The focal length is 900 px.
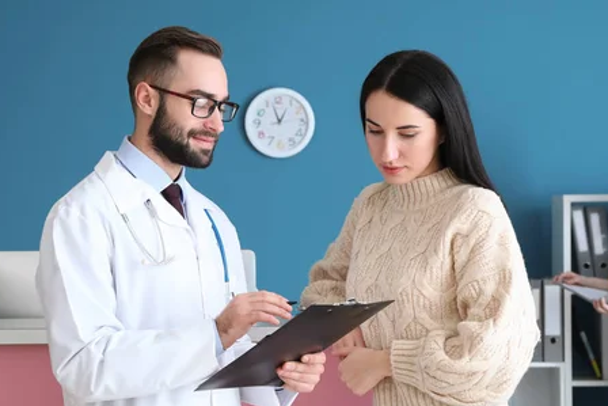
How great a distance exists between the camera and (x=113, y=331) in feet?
5.12

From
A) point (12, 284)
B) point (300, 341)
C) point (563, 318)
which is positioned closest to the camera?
point (300, 341)

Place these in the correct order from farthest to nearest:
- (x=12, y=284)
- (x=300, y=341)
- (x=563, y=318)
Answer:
(x=563, y=318)
(x=12, y=284)
(x=300, y=341)

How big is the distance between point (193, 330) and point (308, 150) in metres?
3.11

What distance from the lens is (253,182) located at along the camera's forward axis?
4630mm

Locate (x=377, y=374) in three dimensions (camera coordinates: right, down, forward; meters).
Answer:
(0.13, 0.30, 1.60)

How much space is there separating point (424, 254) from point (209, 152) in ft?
1.59

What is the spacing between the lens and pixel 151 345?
154 centimetres

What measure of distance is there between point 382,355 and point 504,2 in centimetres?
342

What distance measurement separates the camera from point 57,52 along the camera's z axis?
4.63 metres

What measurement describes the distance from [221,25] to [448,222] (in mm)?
3267

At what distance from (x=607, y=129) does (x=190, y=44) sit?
336 cm

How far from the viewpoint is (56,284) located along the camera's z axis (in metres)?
1.56

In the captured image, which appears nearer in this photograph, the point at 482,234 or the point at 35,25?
the point at 482,234

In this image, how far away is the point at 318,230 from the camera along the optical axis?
4631mm

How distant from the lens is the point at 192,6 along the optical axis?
15.2 feet

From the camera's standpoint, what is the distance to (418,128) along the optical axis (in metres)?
1.60

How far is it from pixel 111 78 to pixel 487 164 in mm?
1966

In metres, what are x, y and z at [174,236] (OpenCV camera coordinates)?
(-0.25, 0.06, 1.71)

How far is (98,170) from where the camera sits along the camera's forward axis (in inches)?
67.7

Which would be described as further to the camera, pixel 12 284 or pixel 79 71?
pixel 79 71

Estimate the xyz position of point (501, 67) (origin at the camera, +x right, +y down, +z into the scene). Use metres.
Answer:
(1.01, -0.69, 4.62)

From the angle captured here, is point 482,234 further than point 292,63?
No
